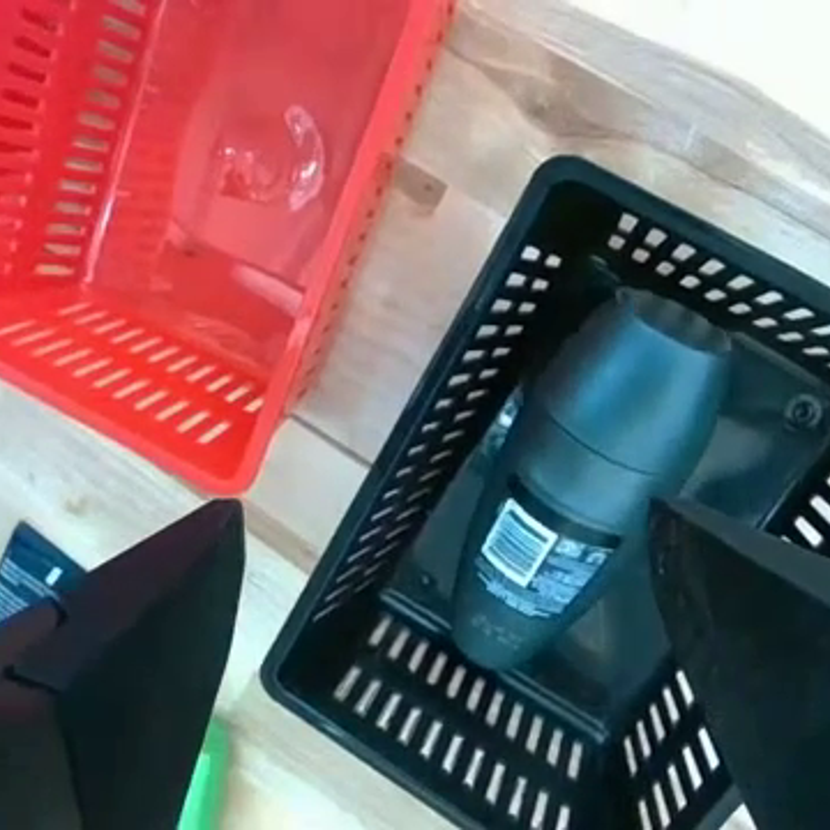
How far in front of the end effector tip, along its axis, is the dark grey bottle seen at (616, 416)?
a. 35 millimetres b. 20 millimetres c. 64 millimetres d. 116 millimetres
c. 64 millimetres
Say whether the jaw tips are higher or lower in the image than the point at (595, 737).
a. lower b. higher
b. higher
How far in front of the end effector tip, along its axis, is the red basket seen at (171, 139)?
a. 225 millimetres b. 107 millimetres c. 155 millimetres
c. 155 millimetres
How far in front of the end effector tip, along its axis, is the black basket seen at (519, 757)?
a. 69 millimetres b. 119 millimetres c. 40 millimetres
a. 69 millimetres
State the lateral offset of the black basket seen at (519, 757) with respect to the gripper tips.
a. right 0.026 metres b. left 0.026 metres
a. right 0.026 metres
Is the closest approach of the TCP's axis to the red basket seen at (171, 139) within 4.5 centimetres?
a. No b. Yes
a. No
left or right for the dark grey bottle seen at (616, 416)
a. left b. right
b. right
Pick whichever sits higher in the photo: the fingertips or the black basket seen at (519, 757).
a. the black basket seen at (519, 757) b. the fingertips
b. the fingertips
